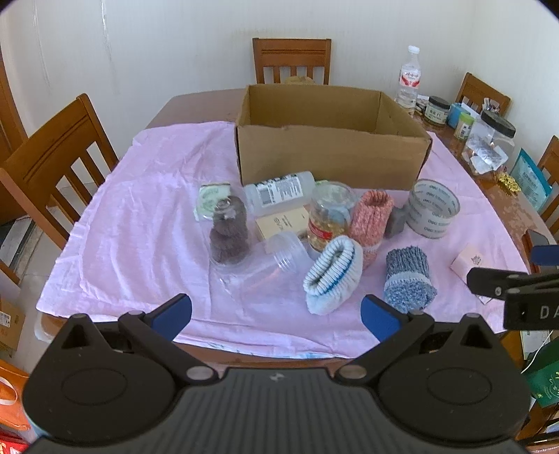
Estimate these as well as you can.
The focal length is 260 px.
From the viewpoint of this photo, the spot at pixel <79, 230> is 33 centimetres away.
Looking at the spot at pixel <450, 254> and the spot at pixel <220, 361>, the camera sits closer to the spot at pixel <220, 361>.
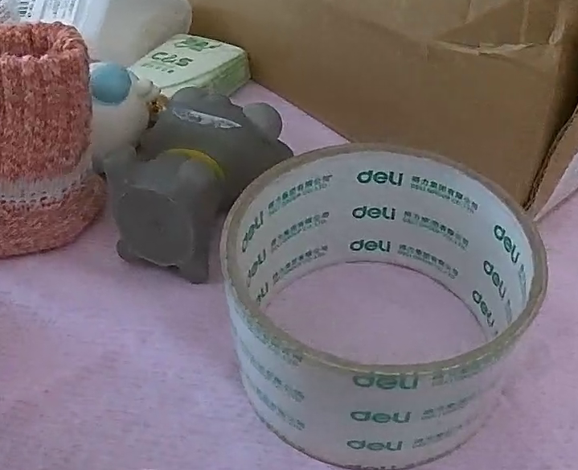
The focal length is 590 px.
From the viewpoint of this photo, the spot at pixel <422, 116> is 21 centimetres away.
Looking at the spot at pixel <317, 59> and the spot at pixel <26, 232>, the camera sits closer to the spot at pixel <26, 232>.
